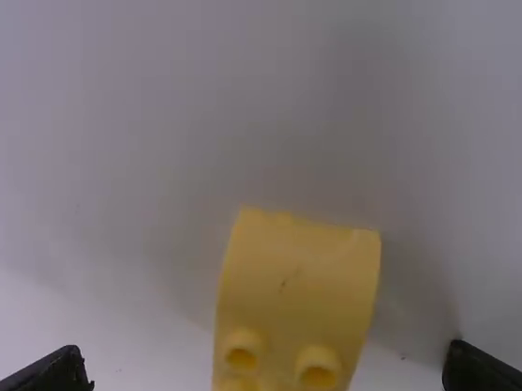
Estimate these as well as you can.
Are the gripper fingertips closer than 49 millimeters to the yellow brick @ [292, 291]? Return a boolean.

True

